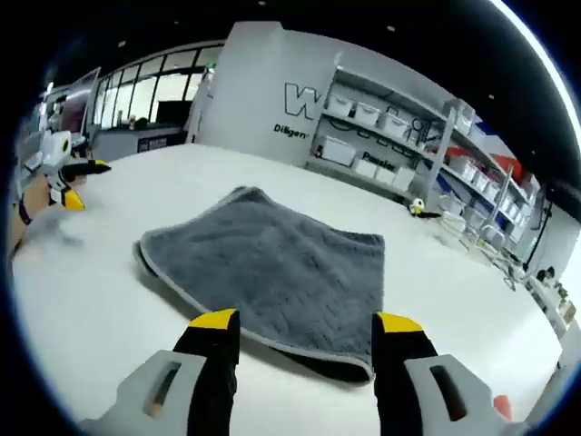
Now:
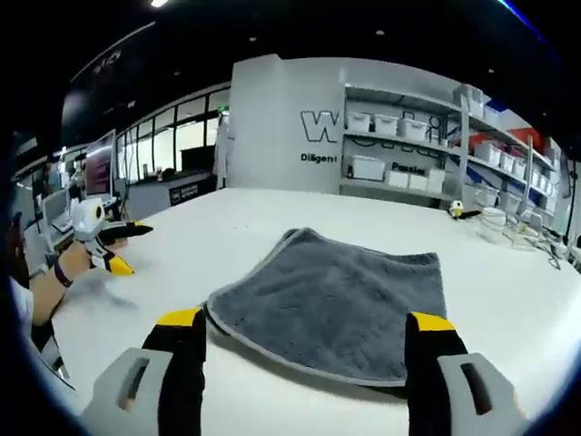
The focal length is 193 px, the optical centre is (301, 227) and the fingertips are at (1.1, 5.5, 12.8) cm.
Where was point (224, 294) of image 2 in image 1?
[160, 235]
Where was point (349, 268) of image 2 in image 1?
[287, 231]
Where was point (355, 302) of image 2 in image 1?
[286, 264]
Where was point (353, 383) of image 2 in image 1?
[268, 345]
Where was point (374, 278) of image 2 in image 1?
[310, 245]
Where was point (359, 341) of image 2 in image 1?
[281, 303]
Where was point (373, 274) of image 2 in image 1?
[310, 242]
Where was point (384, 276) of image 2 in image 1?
[323, 247]
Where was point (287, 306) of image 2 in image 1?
[215, 256]
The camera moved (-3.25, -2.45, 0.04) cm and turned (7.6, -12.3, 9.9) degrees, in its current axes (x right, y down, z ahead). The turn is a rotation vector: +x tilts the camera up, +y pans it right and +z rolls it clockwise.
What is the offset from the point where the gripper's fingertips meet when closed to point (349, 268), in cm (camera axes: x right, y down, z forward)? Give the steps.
Same point in image 1: (287, 231)
Lens distortion: too large to triangulate
Estimated depth ≈ 33.8 cm
Right of the camera ≈ 8.8 cm
Down from the camera ≈ 7.5 cm
Offset = (right, down, depth) − fingertips = (8.8, 7.5, 33.8) − (1.1, 5.5, 12.8) = (7.7, 2.0, 21.0) cm
Between the fingers? no
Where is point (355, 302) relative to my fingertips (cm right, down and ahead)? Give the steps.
Same point in image 1: (286, 264)
Lens distortion: too large to triangulate
Estimated depth ≈ 27.3 cm
Right of the camera ≈ 8.2 cm
Down from the camera ≈ 11.5 cm
Offset = (right, down, depth) − fingertips = (8.2, 11.5, 27.3) − (1.1, 5.5, 12.8) = (7.1, 6.0, 14.5) cm
Between the fingers? no
